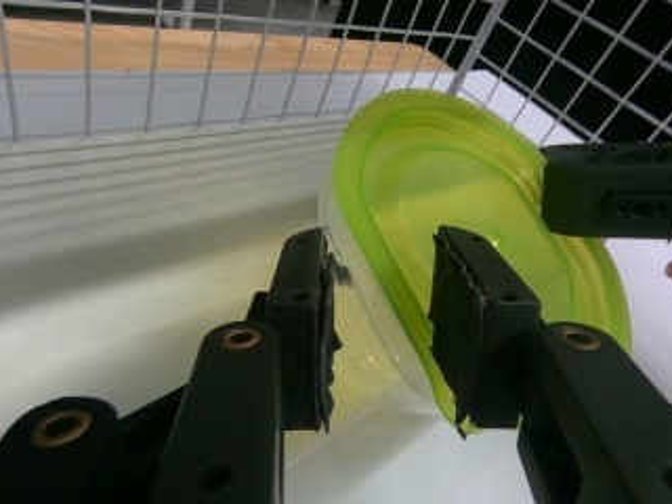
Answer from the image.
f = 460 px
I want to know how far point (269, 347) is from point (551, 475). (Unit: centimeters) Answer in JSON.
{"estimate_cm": 4.5}

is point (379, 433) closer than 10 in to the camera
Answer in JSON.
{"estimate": true}

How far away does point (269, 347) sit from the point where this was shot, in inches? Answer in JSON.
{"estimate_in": 2.7}

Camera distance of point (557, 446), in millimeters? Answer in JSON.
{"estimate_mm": 66}

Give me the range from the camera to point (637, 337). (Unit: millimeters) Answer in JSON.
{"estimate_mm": 260}

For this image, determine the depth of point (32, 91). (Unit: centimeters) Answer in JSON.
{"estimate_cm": 21.6}

